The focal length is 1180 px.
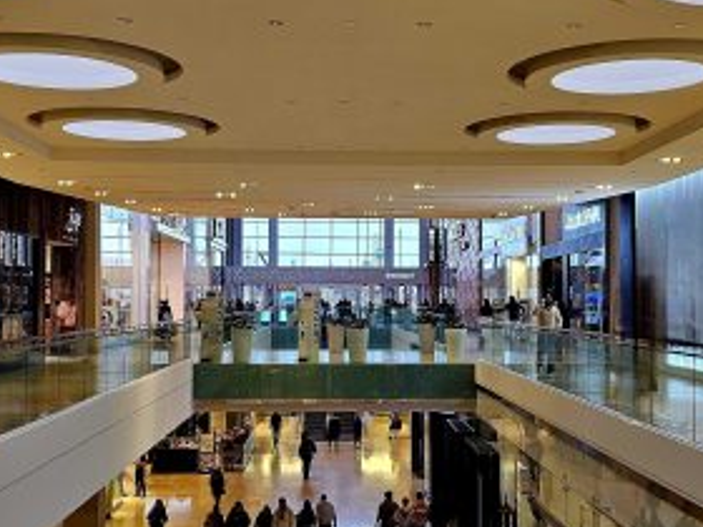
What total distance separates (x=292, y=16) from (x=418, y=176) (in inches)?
402

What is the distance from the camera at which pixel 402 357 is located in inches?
843

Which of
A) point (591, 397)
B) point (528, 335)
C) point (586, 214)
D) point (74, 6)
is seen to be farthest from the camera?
point (586, 214)

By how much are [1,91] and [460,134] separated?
5771mm

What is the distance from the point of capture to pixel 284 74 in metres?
10.8

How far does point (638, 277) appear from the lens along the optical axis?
24.0 m

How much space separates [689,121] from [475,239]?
41617 mm

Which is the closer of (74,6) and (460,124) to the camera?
(74,6)

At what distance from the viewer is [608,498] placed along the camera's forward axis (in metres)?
12.1

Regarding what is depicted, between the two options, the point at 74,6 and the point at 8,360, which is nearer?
the point at 74,6

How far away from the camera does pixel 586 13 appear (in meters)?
8.51

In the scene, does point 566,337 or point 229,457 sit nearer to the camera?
point 566,337

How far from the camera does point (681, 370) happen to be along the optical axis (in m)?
10.1

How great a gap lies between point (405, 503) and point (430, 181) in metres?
6.57

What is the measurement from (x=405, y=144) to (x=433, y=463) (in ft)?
37.6

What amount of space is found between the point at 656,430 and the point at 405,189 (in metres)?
11.6

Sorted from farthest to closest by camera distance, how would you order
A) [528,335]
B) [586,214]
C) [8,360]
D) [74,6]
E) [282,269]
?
[282,269]
[586,214]
[528,335]
[8,360]
[74,6]

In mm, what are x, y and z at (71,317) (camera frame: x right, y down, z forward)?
(-6001, 1157, 25180)

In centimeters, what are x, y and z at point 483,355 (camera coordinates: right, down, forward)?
(225, 156, 2004)

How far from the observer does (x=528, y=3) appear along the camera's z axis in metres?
8.19

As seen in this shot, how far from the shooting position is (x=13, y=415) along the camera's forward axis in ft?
31.5

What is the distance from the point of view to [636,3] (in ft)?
26.1

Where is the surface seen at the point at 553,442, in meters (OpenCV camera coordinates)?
(2.51, 2.23, 14.63)
